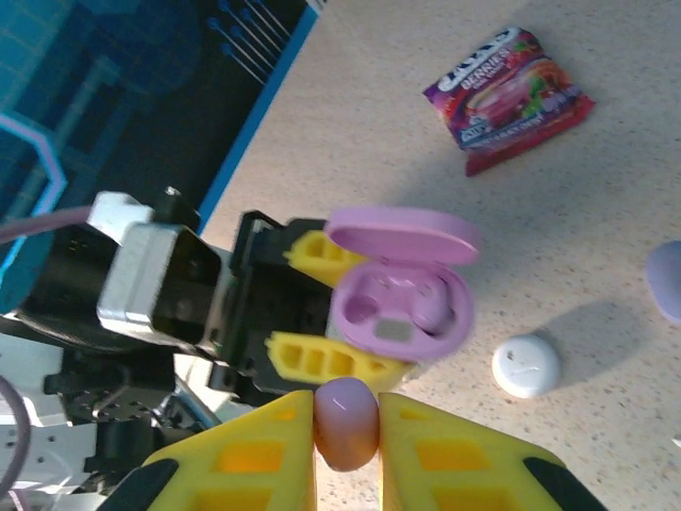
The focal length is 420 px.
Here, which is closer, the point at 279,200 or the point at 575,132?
the point at 575,132

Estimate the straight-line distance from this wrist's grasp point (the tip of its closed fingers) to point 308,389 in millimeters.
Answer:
85

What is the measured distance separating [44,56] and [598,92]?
0.680m

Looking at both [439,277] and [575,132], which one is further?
[575,132]

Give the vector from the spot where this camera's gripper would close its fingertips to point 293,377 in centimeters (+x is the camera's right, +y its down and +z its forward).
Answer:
(-2.2, 1.6, 8.6)

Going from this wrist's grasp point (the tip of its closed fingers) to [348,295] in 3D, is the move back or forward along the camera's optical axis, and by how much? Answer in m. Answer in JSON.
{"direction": "forward", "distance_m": 0.087}

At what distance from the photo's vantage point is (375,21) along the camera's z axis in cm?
64.9

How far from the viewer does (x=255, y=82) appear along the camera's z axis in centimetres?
78.5

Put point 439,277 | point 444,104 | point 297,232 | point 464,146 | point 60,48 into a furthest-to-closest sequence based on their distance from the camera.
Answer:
point 60,48, point 444,104, point 464,146, point 297,232, point 439,277

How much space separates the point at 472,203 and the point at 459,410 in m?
0.201

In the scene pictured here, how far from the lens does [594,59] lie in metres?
0.405

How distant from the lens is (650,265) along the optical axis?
0.965 feet

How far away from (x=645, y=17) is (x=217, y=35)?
0.616 meters

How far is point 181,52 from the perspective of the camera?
67.9 cm

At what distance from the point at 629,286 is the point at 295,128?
512mm

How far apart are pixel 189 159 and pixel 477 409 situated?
2.058 ft

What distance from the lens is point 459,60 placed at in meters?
0.511

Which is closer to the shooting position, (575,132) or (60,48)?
(575,132)

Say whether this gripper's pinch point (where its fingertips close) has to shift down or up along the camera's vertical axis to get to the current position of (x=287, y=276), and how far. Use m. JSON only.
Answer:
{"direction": "up", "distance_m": 0.026}

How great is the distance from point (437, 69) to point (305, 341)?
1.513 feet

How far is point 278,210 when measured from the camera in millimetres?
614

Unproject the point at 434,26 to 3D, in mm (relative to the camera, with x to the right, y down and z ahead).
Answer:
(126, -317, 561)

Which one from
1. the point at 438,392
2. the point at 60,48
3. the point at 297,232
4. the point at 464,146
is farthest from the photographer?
the point at 60,48

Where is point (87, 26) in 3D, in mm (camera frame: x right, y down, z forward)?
(-360, -331, 584)

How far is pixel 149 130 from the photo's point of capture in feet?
2.224

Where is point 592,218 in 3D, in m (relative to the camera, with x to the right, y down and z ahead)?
(0.213, -0.035, 0.352)

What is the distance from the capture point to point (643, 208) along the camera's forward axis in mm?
332
